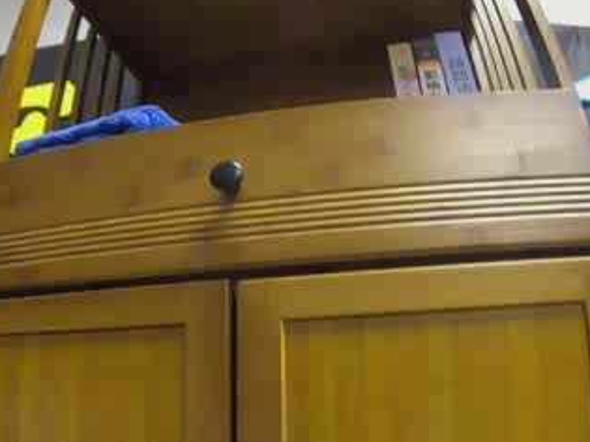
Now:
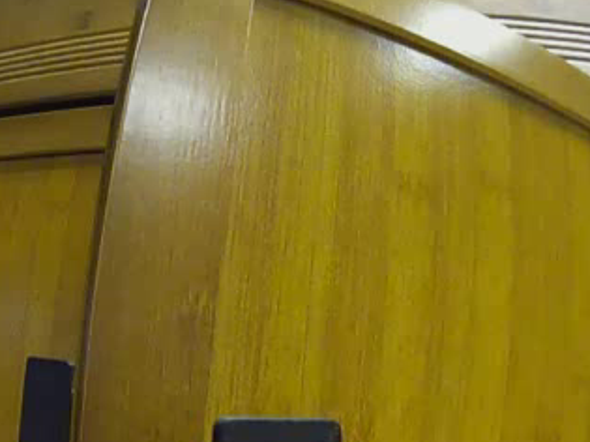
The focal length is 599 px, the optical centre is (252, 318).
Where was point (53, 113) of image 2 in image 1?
[121, 290]
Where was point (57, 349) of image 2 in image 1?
out of view
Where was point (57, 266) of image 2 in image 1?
[145, 424]
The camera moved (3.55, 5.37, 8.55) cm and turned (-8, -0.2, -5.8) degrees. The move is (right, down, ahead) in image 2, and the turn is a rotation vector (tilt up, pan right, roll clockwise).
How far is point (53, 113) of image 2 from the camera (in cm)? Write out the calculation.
Same point in image 1: (121, 290)
Lens distortion: too large to triangulate
Estimated depth ≈ 35.3 cm
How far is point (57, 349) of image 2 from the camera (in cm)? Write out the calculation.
Same point in image 1: out of view, so can't triangulate
Estimated depth ≈ 33.6 cm
